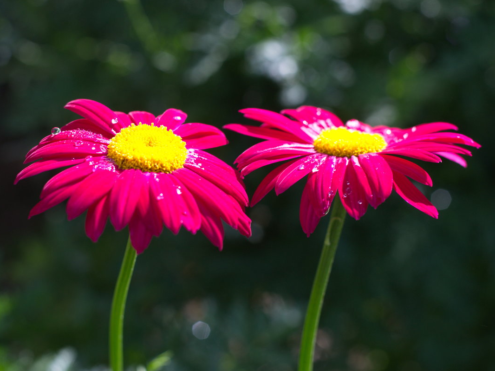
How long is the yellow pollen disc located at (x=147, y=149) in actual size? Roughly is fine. Around 2 centimetres, longest side.
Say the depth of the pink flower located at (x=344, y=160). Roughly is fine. 23 centimetres or so.
